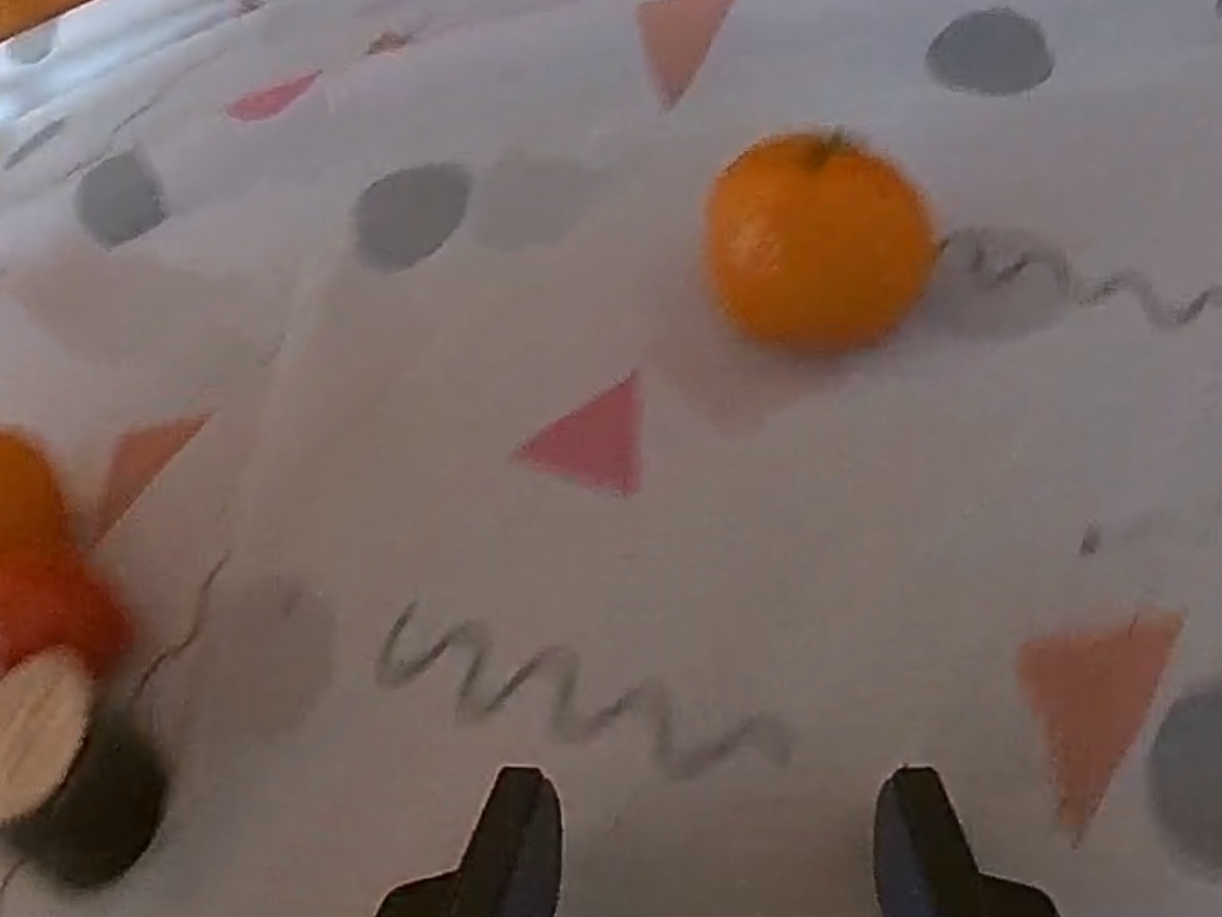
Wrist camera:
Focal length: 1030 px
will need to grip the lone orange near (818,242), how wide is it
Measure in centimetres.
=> 4 cm
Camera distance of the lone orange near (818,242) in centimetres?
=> 16 cm
